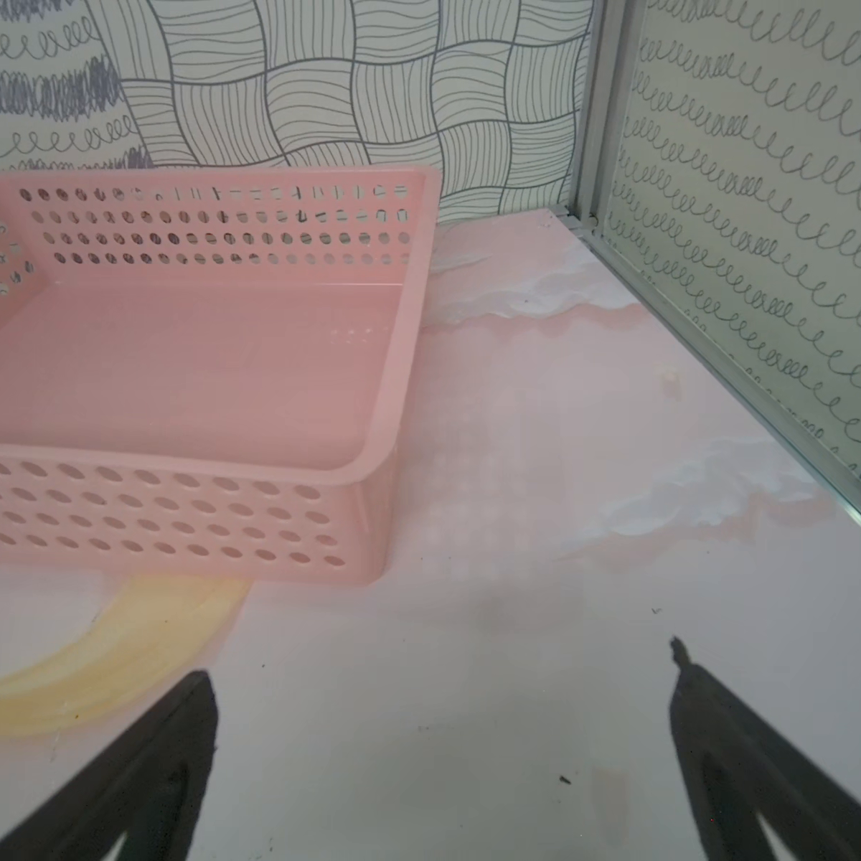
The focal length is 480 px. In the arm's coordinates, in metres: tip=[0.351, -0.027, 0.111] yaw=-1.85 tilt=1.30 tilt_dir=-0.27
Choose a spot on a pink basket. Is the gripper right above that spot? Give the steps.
Pink basket: pixel (54, 506)
Spot straight below the gripper: (452, 823)
Offset right in the image ≈ -0.159 m
Offset up in the image ≈ 0.087 m
Image right, in the arm's axes = (cos(yaw), sin(yaw)) = (cos(-1.85), sin(-1.85)) = (-0.276, -0.961)
Image up, in the arm's axes = (-sin(yaw), cos(yaw)) = (0.961, -0.276)
Move = offset right × image right + offset up × image up = -0.159 × (-0.276, -0.961) + 0.087 × (0.961, -0.276) = (0.127, 0.129) m
Target = tip + move = (0.351, -0.027) + (0.127, 0.129) = (0.478, 0.102) m
Distance to move = √(0.127² + 0.129²) = 0.181 m
Lined up (within 0.02 m)? 0.181 ≥ 0.02, so no
